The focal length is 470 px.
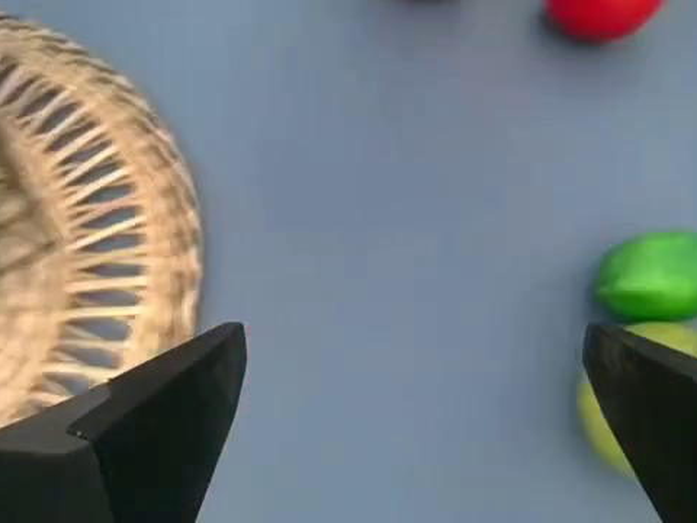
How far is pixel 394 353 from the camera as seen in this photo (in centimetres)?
25.4

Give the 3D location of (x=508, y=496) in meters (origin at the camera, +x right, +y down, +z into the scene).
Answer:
(0.081, 0.118, 0.229)

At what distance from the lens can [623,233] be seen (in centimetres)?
28.6

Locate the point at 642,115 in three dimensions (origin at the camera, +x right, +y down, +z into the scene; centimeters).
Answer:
(20.8, -10.3, 32.1)

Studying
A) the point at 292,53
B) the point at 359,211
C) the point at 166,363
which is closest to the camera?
the point at 166,363

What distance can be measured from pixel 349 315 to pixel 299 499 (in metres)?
0.094

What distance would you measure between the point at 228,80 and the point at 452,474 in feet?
0.904

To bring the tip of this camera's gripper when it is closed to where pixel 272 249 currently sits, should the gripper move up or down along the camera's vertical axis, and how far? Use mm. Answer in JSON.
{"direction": "up", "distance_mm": 27}

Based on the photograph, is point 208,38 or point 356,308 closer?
point 356,308

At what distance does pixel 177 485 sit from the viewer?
0.079 m

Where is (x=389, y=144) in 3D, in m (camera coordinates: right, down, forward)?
(0.027, -0.075, 0.303)

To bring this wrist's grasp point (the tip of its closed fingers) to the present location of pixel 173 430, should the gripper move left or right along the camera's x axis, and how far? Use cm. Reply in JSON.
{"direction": "left", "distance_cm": 4.4}

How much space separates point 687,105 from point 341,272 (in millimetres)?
282

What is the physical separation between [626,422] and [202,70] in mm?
318

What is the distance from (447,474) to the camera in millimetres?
232

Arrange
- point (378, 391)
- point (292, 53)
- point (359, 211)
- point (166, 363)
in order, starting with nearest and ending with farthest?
point (166, 363)
point (378, 391)
point (359, 211)
point (292, 53)

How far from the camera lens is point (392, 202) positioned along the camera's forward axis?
0.944 feet

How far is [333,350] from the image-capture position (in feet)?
0.833

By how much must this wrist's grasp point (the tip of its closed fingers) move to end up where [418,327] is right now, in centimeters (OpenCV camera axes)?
(2.4, 1.7, 15.1)

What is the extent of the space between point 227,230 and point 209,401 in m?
0.197

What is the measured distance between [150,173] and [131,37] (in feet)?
0.390

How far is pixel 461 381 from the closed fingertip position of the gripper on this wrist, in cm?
15.4

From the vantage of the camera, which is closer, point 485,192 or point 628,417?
point 628,417

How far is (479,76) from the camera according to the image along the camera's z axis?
1.075 feet

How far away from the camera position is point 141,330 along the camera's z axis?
0.251 m

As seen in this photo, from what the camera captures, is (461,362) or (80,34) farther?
(80,34)

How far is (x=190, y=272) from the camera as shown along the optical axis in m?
0.261
